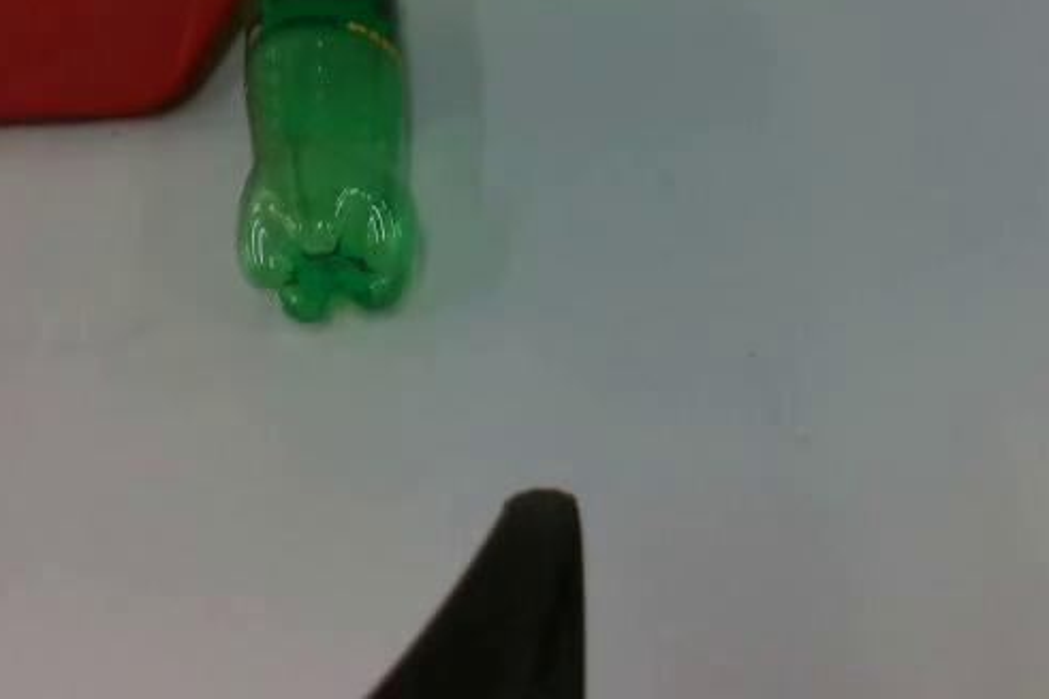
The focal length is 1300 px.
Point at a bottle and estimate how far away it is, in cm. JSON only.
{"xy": [325, 219], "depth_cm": 44.6}
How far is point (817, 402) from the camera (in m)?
0.45
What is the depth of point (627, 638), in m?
0.40
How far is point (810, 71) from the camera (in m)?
0.55
